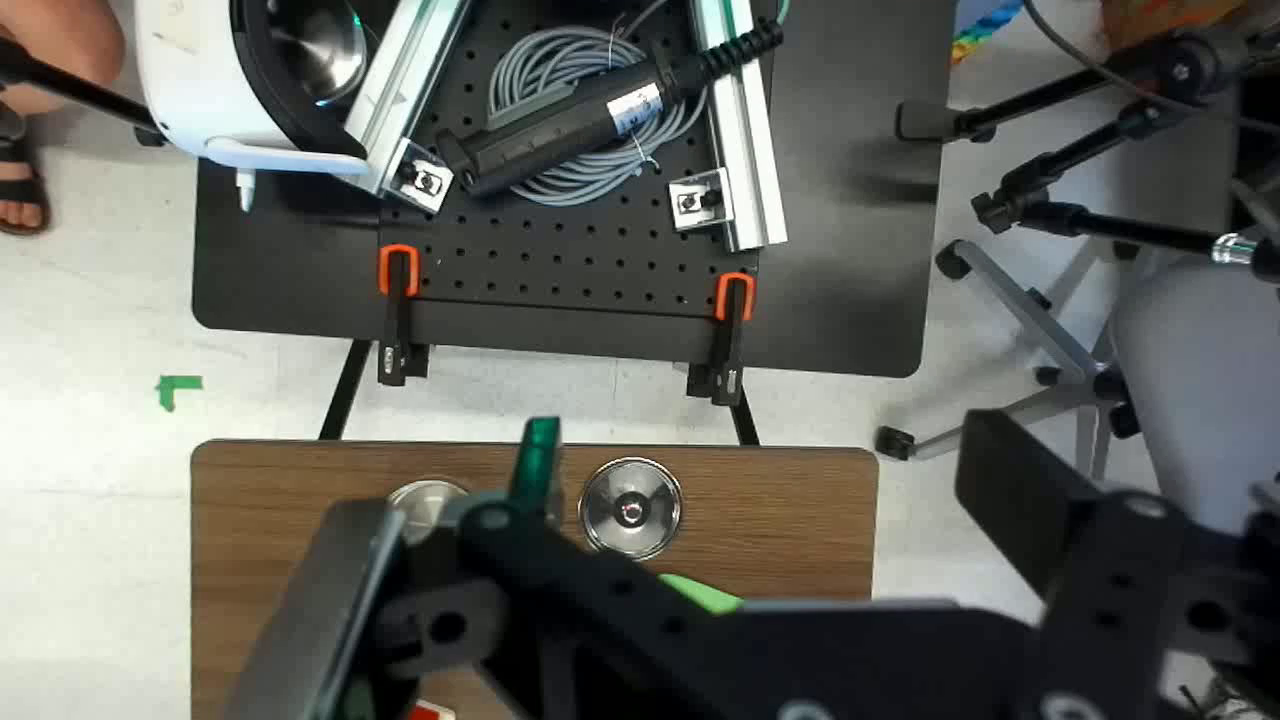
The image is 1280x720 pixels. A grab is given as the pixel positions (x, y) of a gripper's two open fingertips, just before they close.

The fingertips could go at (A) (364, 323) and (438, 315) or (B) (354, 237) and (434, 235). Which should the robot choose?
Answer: A

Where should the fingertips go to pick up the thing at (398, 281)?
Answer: [[377, 313], [425, 312]]

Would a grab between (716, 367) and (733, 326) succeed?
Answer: No

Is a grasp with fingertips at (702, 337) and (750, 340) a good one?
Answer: Yes

